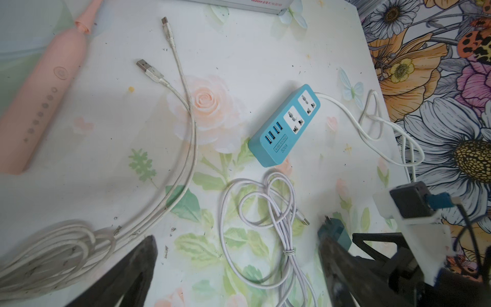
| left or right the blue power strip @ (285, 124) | Right |
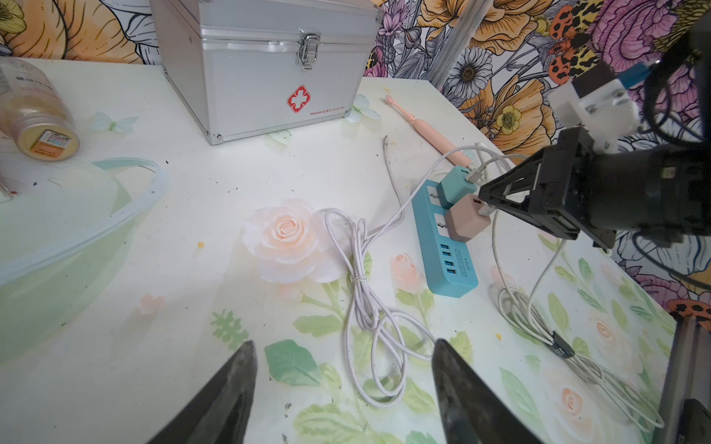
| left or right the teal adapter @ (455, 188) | Right |
